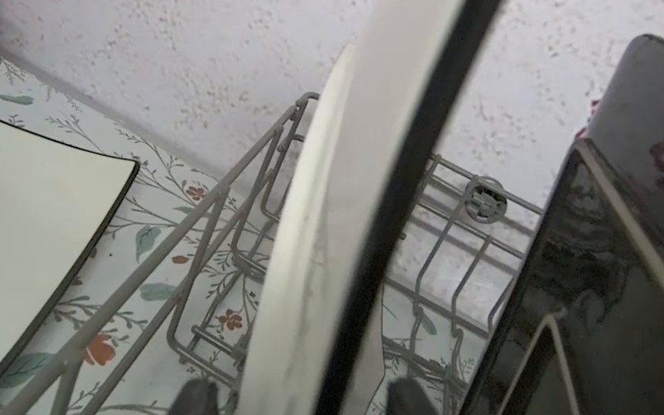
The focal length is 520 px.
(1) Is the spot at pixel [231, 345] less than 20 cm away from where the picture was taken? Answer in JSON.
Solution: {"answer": false}
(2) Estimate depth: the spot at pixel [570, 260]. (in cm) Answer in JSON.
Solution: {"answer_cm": 16.6}
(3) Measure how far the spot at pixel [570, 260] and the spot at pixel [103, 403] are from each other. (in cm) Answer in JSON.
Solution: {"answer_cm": 19.5}
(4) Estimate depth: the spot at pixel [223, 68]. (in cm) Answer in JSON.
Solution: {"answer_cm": 42.5}
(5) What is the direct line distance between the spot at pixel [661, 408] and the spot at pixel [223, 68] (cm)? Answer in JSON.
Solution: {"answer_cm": 38.1}
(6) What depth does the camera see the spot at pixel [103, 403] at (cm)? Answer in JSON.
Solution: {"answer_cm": 23.8}
